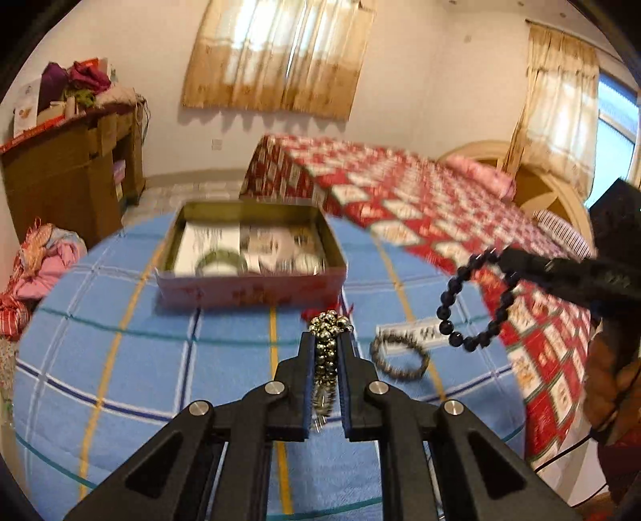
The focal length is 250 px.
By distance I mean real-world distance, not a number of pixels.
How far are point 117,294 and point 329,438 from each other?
26.2cm

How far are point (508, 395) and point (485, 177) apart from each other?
6.173 feet

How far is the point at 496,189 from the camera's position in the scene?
143.4cm

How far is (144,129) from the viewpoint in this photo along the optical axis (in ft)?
4.28

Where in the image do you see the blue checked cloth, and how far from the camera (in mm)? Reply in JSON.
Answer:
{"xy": [119, 360], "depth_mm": 157}

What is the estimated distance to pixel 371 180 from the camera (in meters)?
0.73

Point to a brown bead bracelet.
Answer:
(398, 359)

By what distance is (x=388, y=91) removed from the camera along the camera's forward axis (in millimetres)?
1952

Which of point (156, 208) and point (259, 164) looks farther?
point (156, 208)

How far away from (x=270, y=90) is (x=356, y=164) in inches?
54.82

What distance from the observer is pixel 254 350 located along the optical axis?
214 mm

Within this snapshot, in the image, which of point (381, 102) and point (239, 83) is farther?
point (381, 102)

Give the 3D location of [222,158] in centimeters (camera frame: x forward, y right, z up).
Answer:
(187.2, -89.5, 104.1)

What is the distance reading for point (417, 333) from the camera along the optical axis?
10.43 inches

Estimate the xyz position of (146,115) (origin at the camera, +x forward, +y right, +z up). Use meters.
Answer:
(1.240, -1.388, 1.260)

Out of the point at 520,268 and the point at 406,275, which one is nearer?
the point at 520,268

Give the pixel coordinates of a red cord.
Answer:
(313,312)

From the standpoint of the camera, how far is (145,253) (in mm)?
262

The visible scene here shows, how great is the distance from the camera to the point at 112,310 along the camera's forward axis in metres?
0.19

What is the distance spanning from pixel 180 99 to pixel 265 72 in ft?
2.35

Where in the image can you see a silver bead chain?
[325,353]
